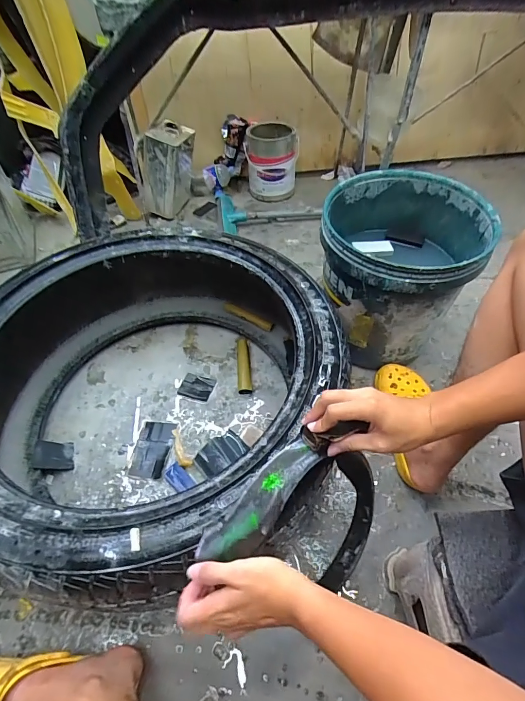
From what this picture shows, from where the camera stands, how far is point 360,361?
2.730ft

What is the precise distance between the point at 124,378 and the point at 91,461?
201mm

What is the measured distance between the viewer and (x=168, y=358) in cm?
88.0

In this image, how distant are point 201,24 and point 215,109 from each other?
0.40 metres

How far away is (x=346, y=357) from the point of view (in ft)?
1.89

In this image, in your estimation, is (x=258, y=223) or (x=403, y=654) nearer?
(x=403, y=654)

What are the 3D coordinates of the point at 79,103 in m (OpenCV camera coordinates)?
(-0.440, -0.592, 0.877)

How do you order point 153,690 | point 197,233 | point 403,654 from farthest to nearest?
point 197,233, point 153,690, point 403,654

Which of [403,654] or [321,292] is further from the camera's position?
[321,292]

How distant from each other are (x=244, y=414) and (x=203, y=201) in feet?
2.76

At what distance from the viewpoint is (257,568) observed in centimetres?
36.1

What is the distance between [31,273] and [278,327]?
521 mm

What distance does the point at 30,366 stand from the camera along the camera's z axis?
32.39 inches

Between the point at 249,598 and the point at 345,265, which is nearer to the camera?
the point at 249,598

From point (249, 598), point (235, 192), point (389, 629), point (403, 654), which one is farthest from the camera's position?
point (235, 192)

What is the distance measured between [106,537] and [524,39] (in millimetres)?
1581

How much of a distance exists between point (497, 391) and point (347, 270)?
339 millimetres

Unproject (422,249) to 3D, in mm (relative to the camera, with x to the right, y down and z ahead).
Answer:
(350, -220, 800)

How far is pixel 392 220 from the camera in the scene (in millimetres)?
823

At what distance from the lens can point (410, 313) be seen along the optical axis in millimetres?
669

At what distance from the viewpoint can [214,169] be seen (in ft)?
4.20

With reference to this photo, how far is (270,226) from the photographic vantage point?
1209 mm

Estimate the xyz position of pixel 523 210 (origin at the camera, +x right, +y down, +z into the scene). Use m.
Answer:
(0.970, -0.519, 1.354)
